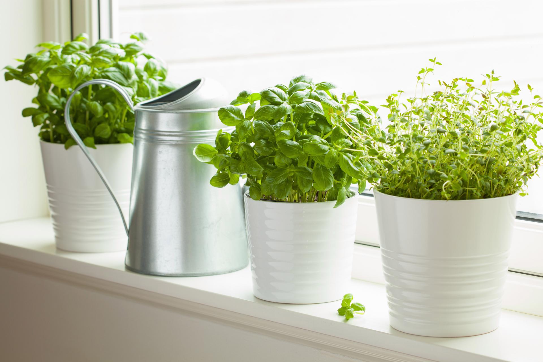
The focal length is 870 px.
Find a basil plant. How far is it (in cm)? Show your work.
Pixel: (292, 142)
Endpoints: (194, 150), (374, 131)
Apparent size = sqrt((374 - 194)^2 + (150 - 131)^2) = 181 px
Real size ≈ 18.6 cm
Depth = focal length * real size / apparent size = 870 * 18.6 / 181 = 89.4 cm
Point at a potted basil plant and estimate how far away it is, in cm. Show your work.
Pixel: (295, 184)
Endpoints: (283, 85), (306, 301)
Apparent size = sqrt((306 - 283)^2 + (301 - 85)^2) = 217 px
Real size ≈ 22.6 cm
Depth = focal length * real size / apparent size = 870 * 22.6 / 217 = 90.6 cm
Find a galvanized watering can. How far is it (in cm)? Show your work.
Pixel: (178, 186)
Endpoints: (158, 96), (196, 274)
Apparent size = sqrt((196 - 158)^2 + (274 - 96)^2) = 182 px
Real size ≈ 21.0 cm
Depth = focal length * real size / apparent size = 870 * 21.0 / 182 = 100.4 cm
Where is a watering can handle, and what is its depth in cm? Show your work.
Pixel: (82, 144)
Endpoints: (90, 80), (127, 235)
Apparent size = sqrt((127 - 90)^2 + (235 - 80)^2) = 159 px
Real size ≈ 19.1 cm
Depth = focal length * real size / apparent size = 870 * 19.1 / 159 = 104.5 cm
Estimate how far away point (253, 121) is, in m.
0.888
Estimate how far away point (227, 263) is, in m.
1.028
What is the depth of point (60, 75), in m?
1.064
